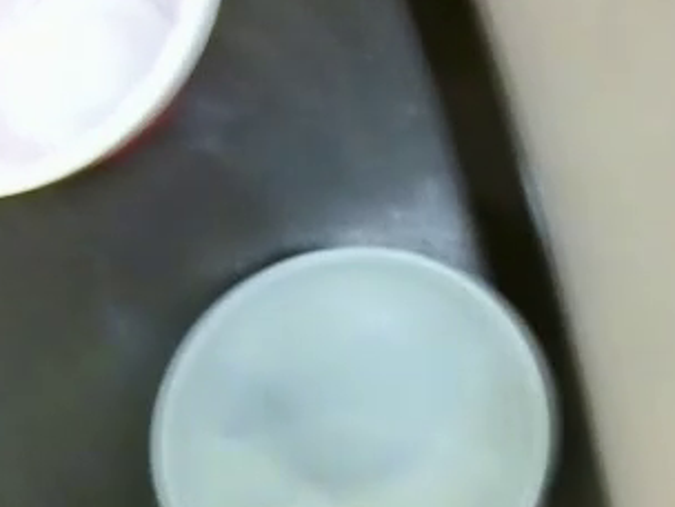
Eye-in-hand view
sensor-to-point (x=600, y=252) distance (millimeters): 297
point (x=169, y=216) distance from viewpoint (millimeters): 266
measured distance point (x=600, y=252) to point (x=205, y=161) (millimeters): 150
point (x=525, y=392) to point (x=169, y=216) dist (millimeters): 136
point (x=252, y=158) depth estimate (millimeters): 272
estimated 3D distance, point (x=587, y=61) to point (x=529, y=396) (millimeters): 127
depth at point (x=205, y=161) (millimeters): 269
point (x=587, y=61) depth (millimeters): 293
